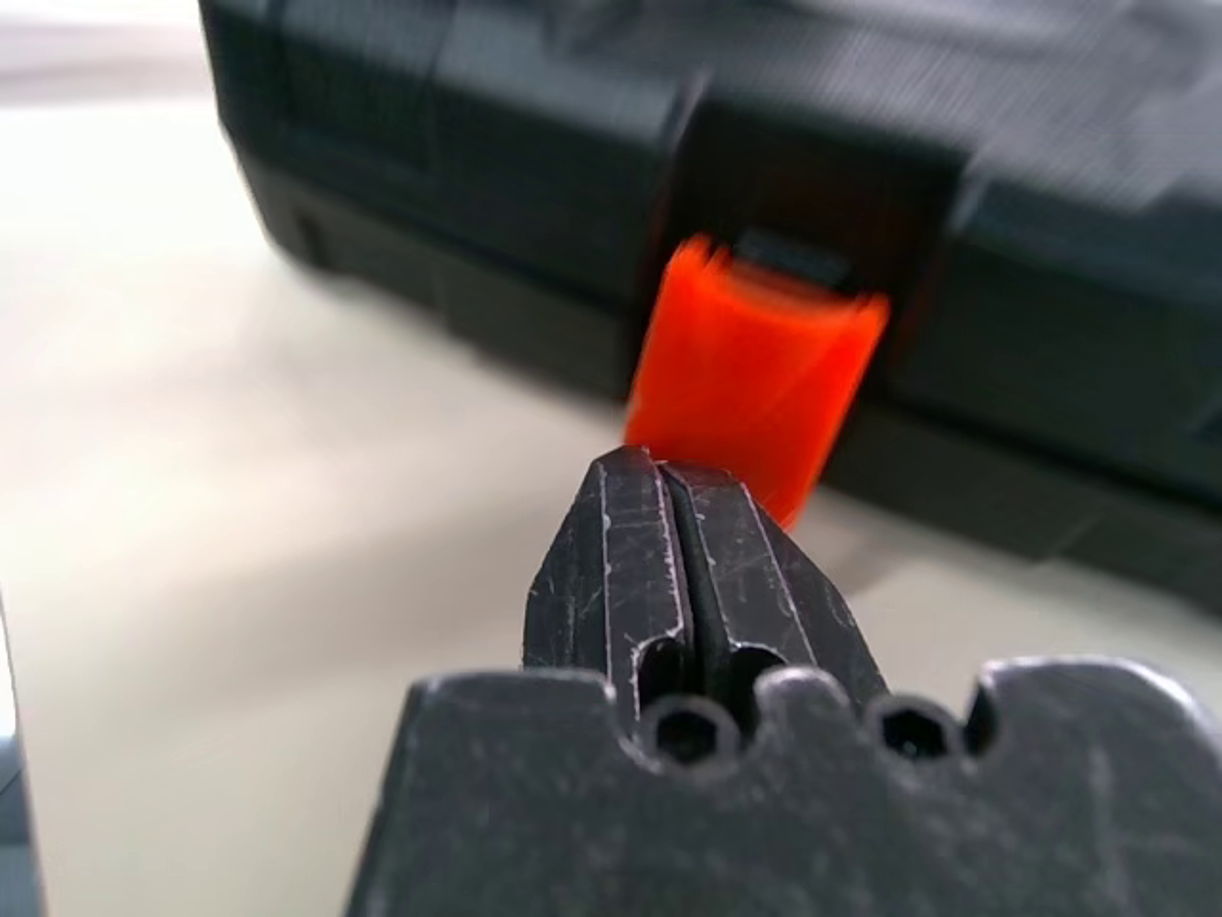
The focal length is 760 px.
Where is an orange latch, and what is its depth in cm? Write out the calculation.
Pixel: (755, 373)
Edges: (647, 330), (845, 417)
Apparent span = sqrt((845 - 647)^2 + (417 - 330)^2) = 216 px
Actual span: about 2.7 cm
Distance from the camera = focal length * actual span / apparent span = 760 * 2.7 / 216 = 9.5 cm
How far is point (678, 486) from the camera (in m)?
0.09
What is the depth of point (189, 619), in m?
0.11
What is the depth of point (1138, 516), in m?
0.10
